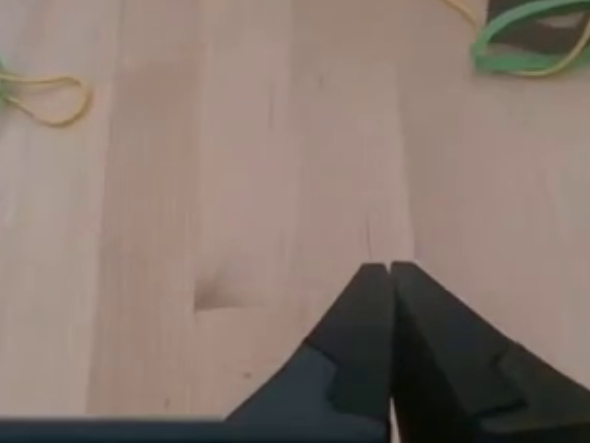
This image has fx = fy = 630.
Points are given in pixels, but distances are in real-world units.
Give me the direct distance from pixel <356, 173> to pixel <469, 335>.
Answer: A string stretched from pixel <356, 173> to pixel <469, 335> would measure 20.0 centimetres.
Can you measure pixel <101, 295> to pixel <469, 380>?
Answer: In the real scene, pixel <101, 295> and pixel <469, 380> are separated by 24.0 centimetres, point to point.
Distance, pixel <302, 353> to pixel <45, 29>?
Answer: Going straight from pixel <302, 353> to pixel <45, 29> covers 33.0 centimetres.
